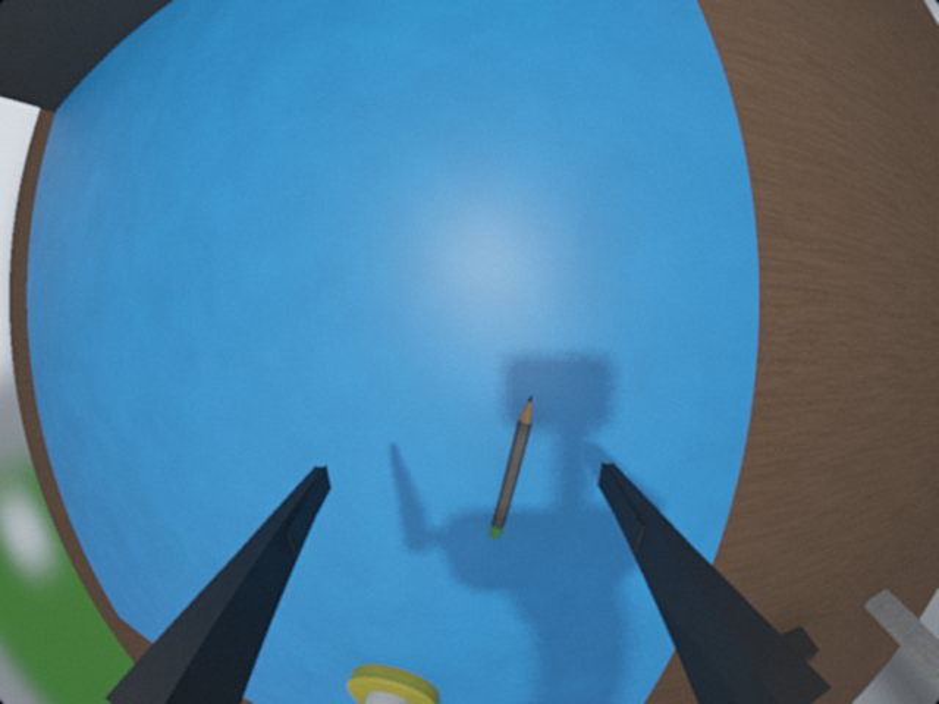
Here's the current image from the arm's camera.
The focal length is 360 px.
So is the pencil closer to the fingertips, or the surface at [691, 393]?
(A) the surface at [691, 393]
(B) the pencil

(B)

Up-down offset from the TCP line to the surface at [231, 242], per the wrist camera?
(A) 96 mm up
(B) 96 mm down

(A)

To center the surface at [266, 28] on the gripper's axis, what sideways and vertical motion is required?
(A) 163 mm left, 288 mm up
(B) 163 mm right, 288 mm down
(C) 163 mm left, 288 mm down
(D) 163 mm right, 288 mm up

(A)

